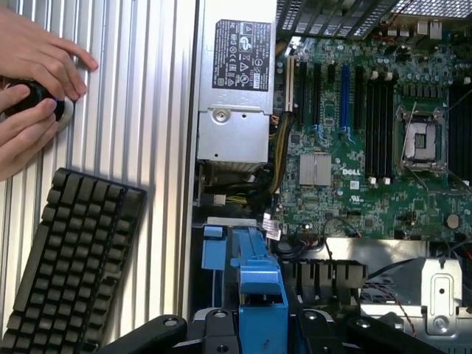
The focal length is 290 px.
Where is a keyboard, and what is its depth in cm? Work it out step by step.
Pixel: (69, 273)
Edge pixels: (29, 258), (117, 285)
Size in pixels = √((117 - 29)² + (285 - 258)²) = 92 px
Real size ≈ 11.7 cm
Depth = focal length · real size / size in pixels = 290 · 11.7 / 92 = 36.9 cm
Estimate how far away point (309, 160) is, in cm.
39.7
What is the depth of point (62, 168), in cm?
39.2
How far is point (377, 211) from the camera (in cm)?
40.5
